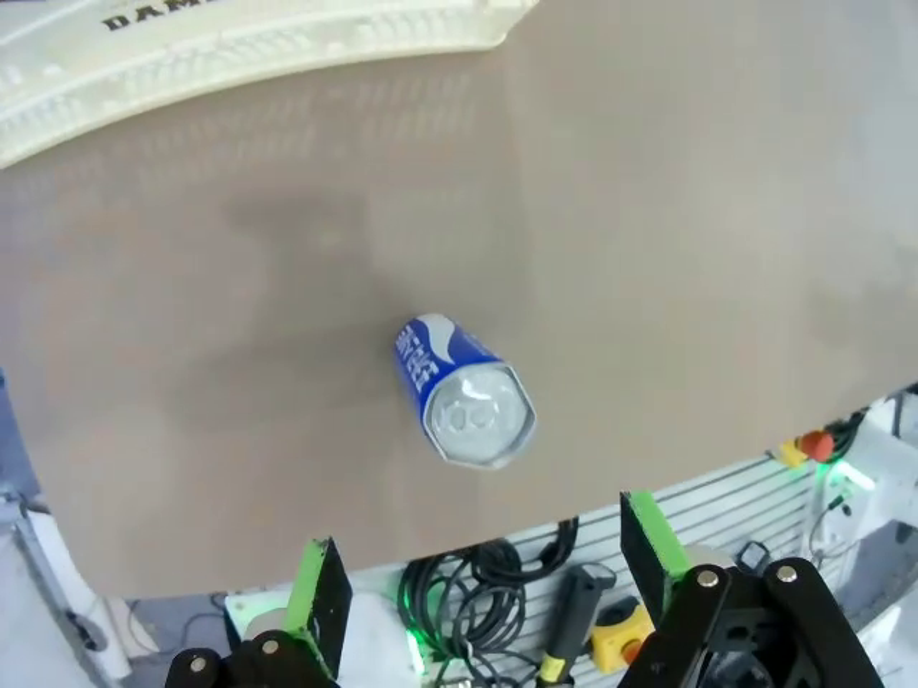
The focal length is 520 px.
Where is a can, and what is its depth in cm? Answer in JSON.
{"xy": [462, 394], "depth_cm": 22.5}
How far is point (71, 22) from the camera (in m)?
0.132
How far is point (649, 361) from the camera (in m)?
0.403
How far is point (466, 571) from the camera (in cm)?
53.7
